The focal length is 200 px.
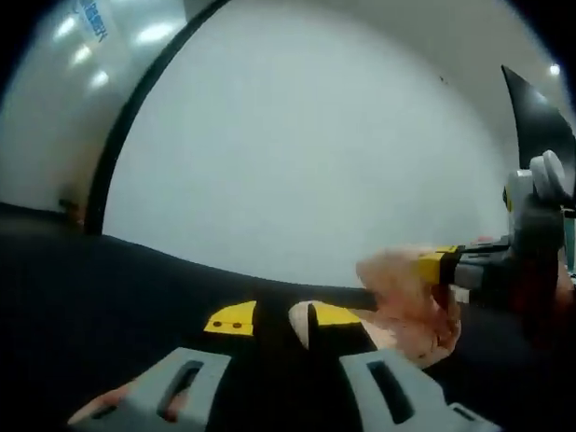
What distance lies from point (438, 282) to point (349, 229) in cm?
51.1

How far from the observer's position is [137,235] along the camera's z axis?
514 mm

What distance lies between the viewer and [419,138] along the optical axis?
2.465ft

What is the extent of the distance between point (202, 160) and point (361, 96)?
2.285 feet

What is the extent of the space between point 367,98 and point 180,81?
79.5 centimetres

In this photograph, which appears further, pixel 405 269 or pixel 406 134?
pixel 406 134

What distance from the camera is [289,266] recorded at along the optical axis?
1.987ft

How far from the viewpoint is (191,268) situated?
1.539 ft

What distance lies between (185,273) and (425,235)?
91.0 cm

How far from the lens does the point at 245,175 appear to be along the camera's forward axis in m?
0.60

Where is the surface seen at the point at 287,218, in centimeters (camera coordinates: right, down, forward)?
(-0.1, 0.9, 61.4)

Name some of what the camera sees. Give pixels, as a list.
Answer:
- black table (98, 290)

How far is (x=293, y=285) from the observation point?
0.56 metres

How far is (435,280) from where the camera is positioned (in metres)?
0.15

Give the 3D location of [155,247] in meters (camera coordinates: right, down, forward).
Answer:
(-0.428, 0.102, 0.526)

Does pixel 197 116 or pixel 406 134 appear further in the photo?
pixel 406 134

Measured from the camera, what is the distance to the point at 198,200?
1.854ft

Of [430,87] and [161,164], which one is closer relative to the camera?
[161,164]
